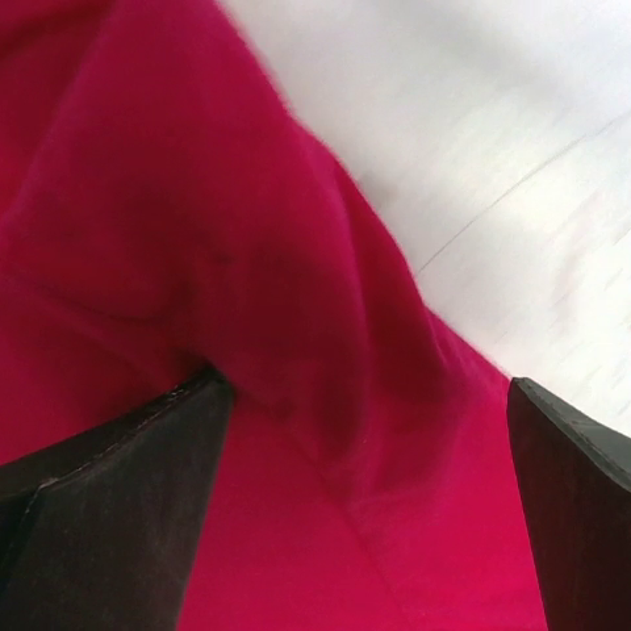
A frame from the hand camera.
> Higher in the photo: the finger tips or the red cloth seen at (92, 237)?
the red cloth seen at (92, 237)
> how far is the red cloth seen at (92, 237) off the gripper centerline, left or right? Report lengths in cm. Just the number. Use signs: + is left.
6
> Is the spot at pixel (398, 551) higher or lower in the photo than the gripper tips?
lower
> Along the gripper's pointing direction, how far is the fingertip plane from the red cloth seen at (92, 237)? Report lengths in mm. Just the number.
7
